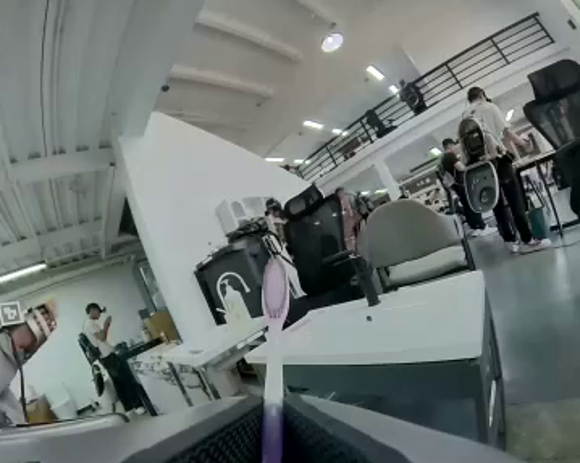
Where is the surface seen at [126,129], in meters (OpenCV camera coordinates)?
(-1.341, -0.903, 1.781)

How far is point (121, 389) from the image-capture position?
225.5 centimetres

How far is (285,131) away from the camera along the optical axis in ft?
22.102

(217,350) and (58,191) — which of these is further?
(58,191)

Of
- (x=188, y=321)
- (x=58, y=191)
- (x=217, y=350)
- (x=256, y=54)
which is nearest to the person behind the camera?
(x=217, y=350)

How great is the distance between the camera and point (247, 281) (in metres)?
1.685

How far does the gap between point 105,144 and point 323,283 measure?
2440 millimetres

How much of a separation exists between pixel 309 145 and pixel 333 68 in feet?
7.034

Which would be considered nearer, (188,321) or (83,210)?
(188,321)

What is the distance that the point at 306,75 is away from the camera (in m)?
6.044

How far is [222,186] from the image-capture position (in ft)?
10.816

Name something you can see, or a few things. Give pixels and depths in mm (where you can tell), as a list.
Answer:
- counter (403,331): 490 mm
- lilac toothbrush (270,362)

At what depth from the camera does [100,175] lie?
236.5 cm

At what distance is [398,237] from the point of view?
1.028m

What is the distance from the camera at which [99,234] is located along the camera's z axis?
3192 mm

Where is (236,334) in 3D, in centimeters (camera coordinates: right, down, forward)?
(-28.8, 55.6, 121.9)

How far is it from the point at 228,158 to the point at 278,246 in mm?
2235

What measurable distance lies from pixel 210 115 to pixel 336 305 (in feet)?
21.389
